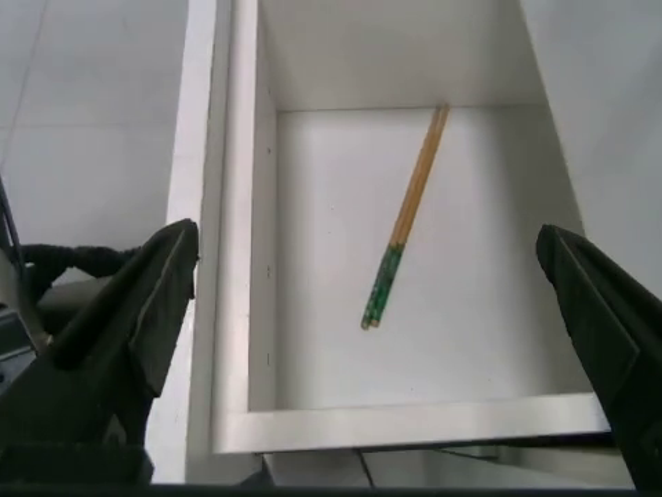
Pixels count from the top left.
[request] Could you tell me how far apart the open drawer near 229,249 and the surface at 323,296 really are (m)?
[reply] 0.135
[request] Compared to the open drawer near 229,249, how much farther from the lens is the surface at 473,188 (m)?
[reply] 0.152
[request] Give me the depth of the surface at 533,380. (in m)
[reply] 0.348
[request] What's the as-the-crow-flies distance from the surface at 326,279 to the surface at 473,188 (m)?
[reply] 0.161
